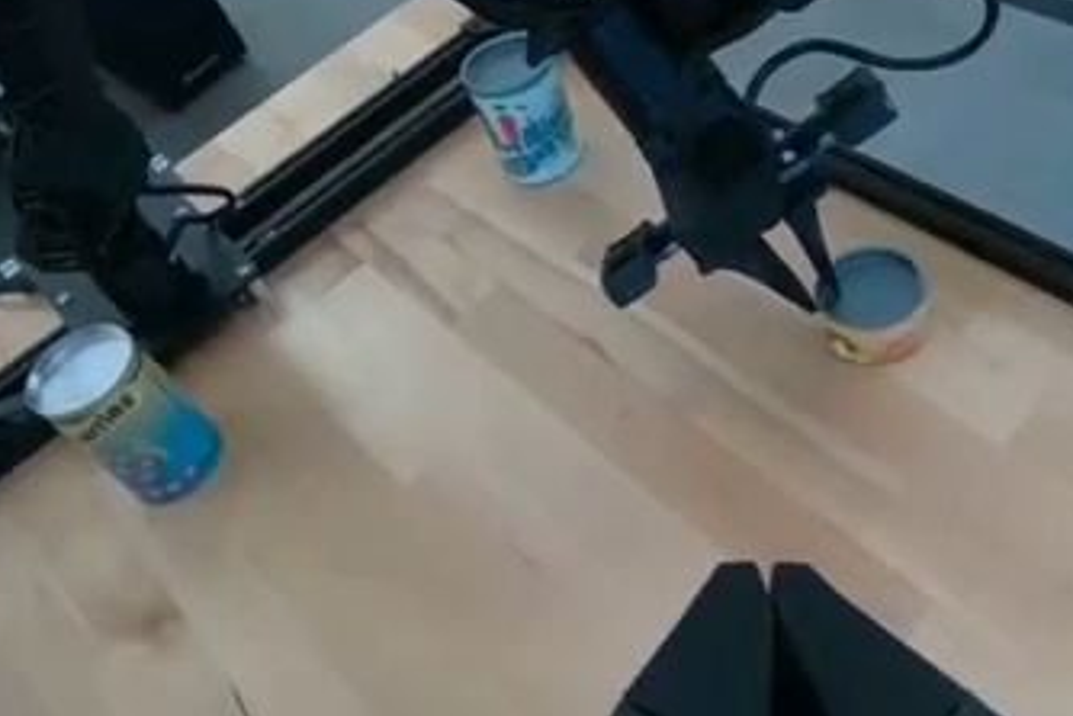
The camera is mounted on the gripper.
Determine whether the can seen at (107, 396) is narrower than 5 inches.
yes
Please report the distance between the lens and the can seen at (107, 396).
59.6 centimeters
